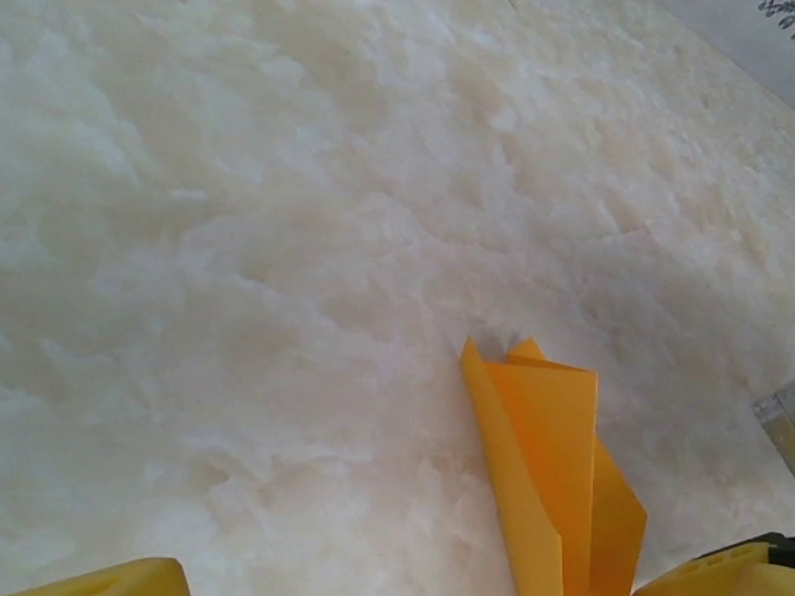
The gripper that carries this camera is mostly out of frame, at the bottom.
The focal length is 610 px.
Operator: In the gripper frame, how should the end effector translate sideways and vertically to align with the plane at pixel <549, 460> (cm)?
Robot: Move 3.8 cm right and 7.1 cm down.
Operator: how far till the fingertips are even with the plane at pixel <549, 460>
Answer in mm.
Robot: 141 mm ahead.
